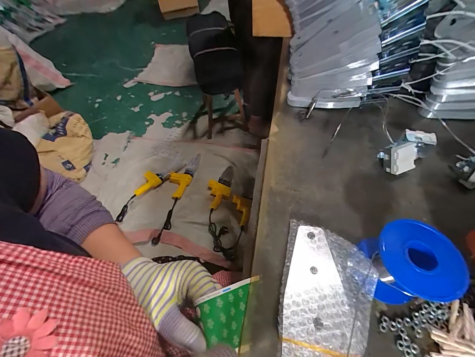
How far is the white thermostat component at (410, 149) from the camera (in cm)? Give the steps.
Edges: (386, 171), (434, 133)
Actual size ≈ 8.5 cm
Size in the image = sqrt((434 - 386)^2 + (171 - 133)^2) = 61 px
Focal length ≈ 210 px
Distance from the camera = focal length * actual size / size in the image = 210 * 8.5 / 61 = 29.3 cm
